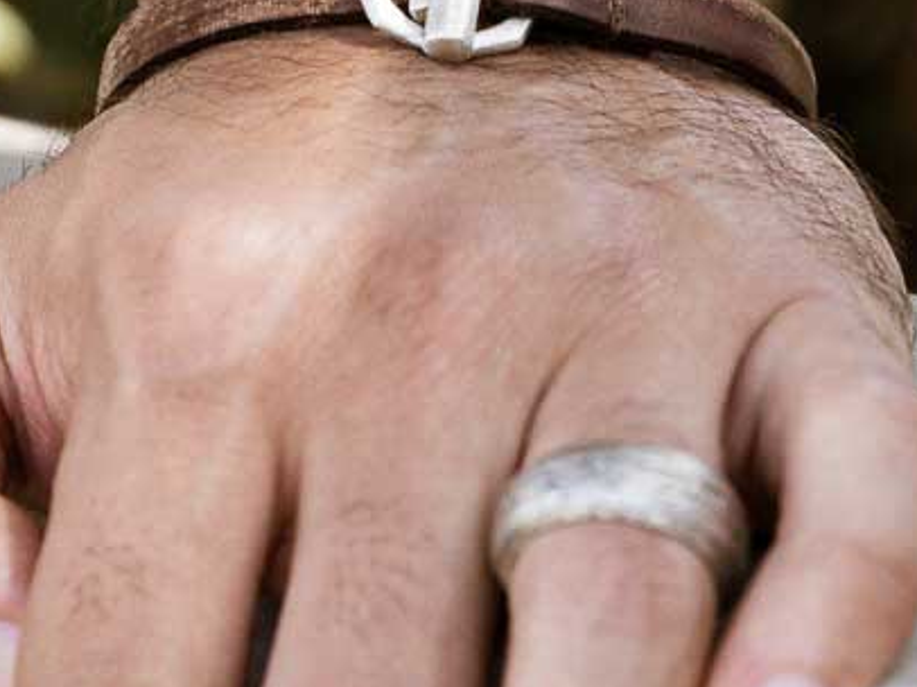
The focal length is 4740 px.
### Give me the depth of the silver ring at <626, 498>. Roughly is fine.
Around 42 cm

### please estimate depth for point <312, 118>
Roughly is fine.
Around 46 cm

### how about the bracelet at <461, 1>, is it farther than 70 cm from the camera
Nope

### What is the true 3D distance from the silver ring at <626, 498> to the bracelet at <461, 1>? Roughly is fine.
Around 7 cm

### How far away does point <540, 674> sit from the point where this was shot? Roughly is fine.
Around 41 cm

